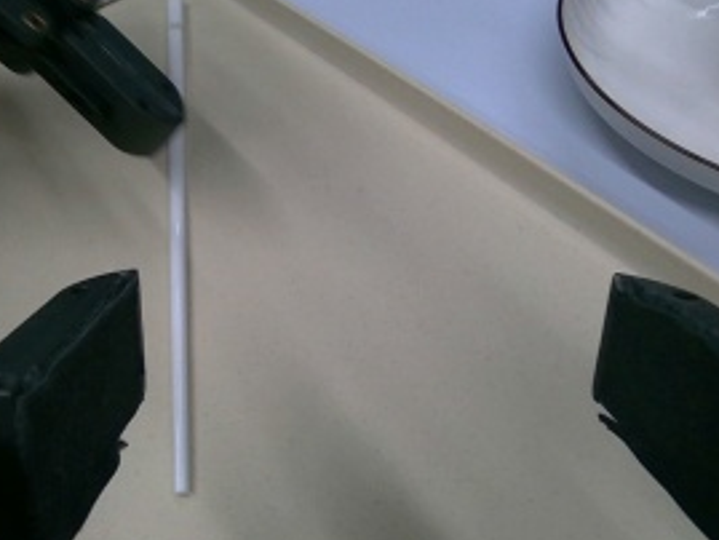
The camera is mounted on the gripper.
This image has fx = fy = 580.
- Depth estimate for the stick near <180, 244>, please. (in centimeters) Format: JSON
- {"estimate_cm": 20.3}
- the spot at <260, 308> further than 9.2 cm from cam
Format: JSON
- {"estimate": true}
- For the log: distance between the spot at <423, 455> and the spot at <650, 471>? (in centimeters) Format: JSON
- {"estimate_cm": 8.0}
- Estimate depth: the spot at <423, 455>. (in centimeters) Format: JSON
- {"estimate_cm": 16.2}
